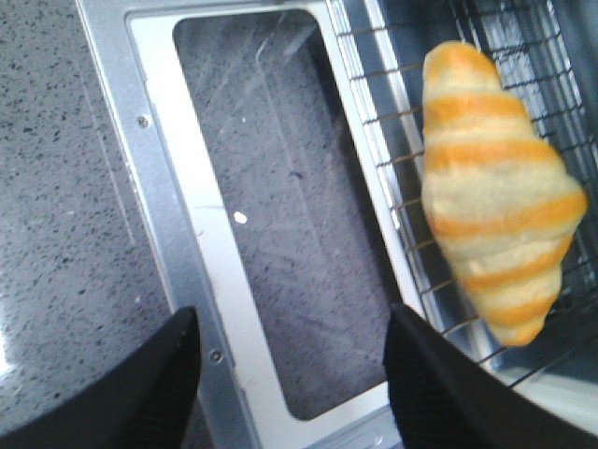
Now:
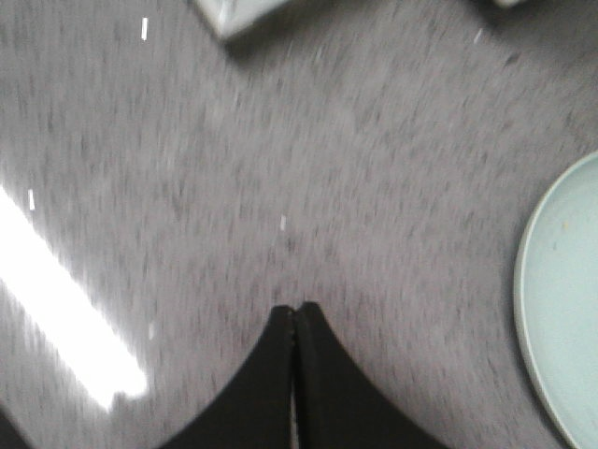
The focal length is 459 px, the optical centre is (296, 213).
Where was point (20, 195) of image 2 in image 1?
out of view
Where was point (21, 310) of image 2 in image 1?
out of view
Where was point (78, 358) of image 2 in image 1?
out of view
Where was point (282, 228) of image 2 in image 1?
out of view
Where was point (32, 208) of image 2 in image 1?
out of view
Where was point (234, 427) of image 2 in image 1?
on the gripper
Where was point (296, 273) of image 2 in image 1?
out of view
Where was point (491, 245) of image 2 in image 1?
out of view
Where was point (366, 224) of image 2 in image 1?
out of view
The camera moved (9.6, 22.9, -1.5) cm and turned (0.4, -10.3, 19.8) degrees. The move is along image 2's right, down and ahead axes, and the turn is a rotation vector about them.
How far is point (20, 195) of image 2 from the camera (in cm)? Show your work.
In image 1: out of view, so can't triangulate
Depth by eye ≈ 22.0 cm
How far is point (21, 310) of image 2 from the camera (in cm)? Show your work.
In image 1: out of view, so can't triangulate
Depth by eye ≈ 21.1 cm
